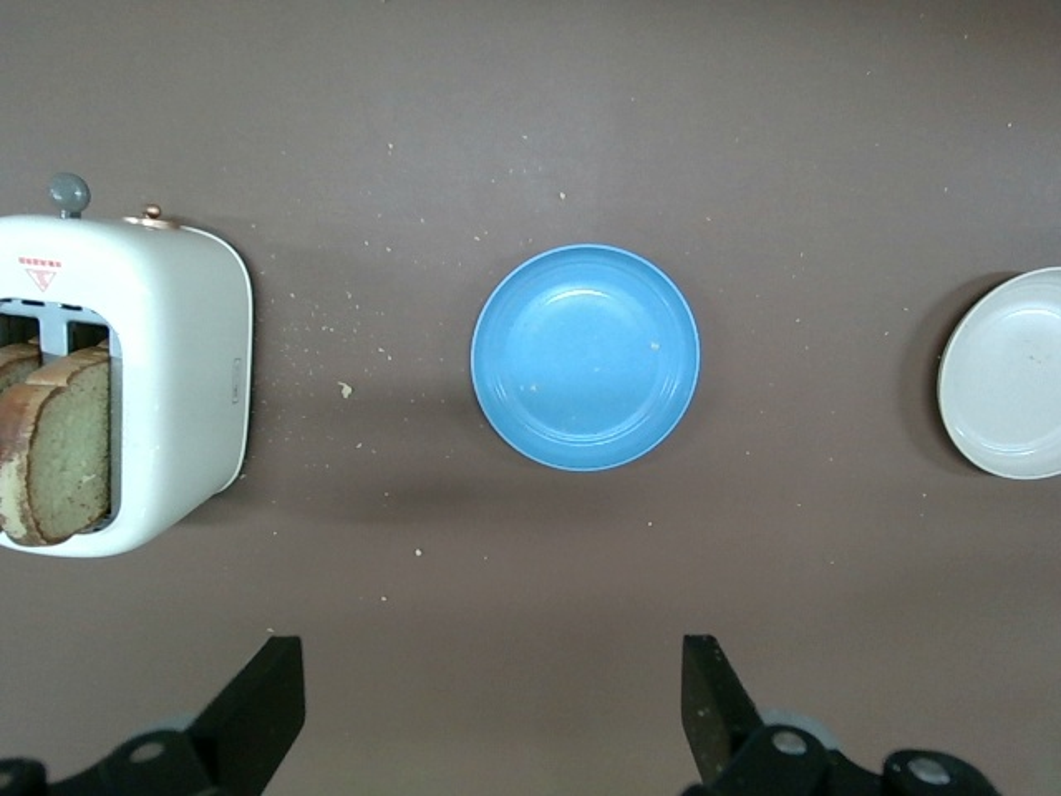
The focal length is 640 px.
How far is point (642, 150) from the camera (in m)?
0.55
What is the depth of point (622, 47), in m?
0.53
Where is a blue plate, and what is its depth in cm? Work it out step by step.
Position in the image: (584, 344)
Edge pixels: (471, 357), (698, 357)
Apparent span = 698 - 471 = 227 px
Actual span ~ 19.8 cm
Distance = focal length * actual span / apparent span = 640 * 19.8 / 227 = 55.8 cm
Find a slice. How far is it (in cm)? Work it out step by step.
Position in the image: (57, 413)
Edge pixels: (54, 362), (54, 543)
Apparent span = 543 - 362 = 181 px
Actual span ~ 10.6 cm
Distance = focal length * actual span / apparent span = 640 * 10.6 / 181 = 37.5 cm
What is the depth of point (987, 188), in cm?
56.7
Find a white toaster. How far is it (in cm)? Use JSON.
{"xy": [156, 286], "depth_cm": 40.2}
